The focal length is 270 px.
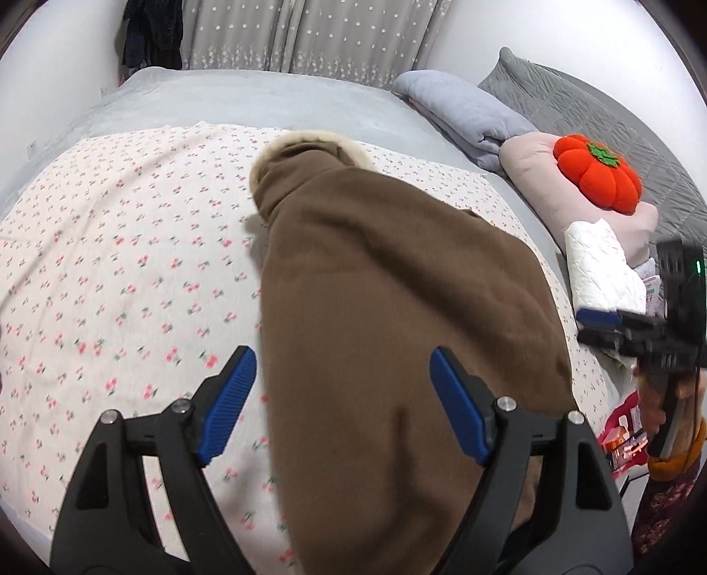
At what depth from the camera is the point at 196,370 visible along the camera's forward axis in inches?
8.01

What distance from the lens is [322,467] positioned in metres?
0.130

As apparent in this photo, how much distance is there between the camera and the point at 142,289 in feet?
0.747

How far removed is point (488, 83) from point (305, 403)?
199.7cm

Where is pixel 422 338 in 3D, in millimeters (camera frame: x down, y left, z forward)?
(35, -52, 173)

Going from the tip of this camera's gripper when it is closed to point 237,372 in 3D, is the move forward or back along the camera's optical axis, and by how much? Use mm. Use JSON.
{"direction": "back", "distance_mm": 38}

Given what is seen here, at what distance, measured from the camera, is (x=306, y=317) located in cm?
18.1

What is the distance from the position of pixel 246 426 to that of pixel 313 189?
0.212m

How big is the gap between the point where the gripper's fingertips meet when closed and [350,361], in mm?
35

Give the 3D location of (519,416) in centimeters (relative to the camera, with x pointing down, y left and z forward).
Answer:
(4.0, -5.4, 6.3)

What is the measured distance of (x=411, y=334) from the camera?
0.174 m

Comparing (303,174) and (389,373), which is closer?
(389,373)

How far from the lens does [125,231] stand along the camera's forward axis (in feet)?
0.847

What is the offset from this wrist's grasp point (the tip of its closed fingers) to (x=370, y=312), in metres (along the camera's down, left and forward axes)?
(-0.016, -0.019, 0.050)

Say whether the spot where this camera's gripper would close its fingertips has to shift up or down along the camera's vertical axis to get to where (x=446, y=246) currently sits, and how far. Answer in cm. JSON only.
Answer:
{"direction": "up", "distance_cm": 6.6}

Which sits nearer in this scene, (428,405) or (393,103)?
(428,405)

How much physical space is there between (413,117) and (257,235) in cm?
95.7

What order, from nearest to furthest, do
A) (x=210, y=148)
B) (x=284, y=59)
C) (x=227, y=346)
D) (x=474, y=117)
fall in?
1. (x=227, y=346)
2. (x=210, y=148)
3. (x=474, y=117)
4. (x=284, y=59)

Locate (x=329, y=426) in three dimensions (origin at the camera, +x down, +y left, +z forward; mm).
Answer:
(81, 8, 142)

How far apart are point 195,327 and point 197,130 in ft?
1.445

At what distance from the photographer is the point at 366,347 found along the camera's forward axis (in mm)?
168

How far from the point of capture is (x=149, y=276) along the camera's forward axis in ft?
0.779

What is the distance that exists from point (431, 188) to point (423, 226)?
1.172 feet

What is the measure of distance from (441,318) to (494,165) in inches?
32.44

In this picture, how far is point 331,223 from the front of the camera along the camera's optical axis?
0.213 m

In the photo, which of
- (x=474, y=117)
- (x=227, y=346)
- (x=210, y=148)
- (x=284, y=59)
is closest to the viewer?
(x=227, y=346)

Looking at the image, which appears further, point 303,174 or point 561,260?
point 561,260
